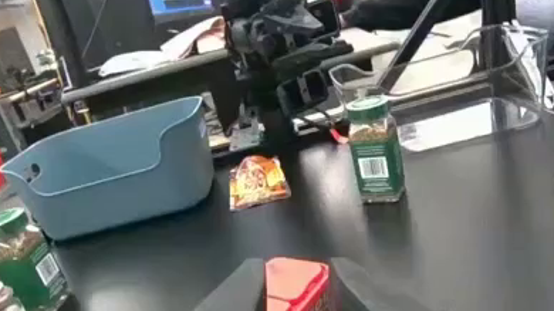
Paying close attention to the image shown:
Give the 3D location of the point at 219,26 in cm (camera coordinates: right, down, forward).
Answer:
(-14.1, -30.9, 113.4)

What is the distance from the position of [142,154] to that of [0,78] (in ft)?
16.645

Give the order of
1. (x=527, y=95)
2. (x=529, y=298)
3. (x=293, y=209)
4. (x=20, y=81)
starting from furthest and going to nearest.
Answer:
(x=20, y=81) → (x=527, y=95) → (x=293, y=209) → (x=529, y=298)

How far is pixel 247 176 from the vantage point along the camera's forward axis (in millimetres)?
644

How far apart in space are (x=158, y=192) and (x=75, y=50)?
724 mm

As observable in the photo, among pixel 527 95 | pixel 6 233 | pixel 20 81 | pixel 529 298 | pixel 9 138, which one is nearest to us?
pixel 529 298

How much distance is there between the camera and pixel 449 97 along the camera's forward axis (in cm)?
66.6

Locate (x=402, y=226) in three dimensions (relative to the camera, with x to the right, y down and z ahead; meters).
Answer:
(0.118, 0.067, 0.436)

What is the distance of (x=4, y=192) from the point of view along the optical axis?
3111 millimetres

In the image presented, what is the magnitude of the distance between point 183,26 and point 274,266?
111.2 centimetres

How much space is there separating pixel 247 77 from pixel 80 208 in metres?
0.299

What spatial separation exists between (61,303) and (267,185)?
0.923 feet

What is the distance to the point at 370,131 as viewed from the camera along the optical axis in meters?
0.466

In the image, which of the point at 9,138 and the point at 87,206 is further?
the point at 9,138

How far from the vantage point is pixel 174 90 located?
1.099m

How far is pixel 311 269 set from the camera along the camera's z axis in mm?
261

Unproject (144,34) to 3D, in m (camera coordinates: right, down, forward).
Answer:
(-0.378, -0.340, 1.319)

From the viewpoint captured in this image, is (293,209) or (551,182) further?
(293,209)

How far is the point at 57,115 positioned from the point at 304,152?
4.609 meters

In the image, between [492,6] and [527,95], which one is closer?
[527,95]

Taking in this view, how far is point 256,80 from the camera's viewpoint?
2.264 feet

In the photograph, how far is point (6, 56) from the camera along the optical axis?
497.5 centimetres

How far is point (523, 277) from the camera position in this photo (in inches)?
12.84
